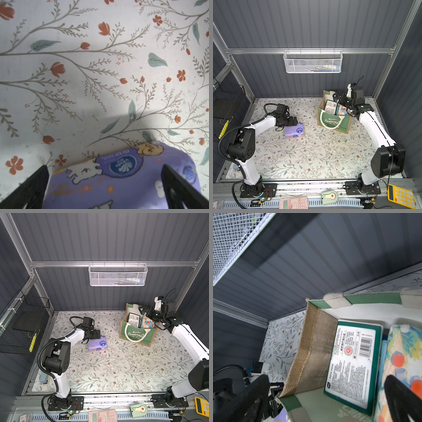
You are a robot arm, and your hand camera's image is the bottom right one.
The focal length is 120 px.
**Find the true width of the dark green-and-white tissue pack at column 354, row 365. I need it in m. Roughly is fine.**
Around 0.09 metres.

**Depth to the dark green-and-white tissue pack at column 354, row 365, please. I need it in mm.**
Around 213 millimetres.

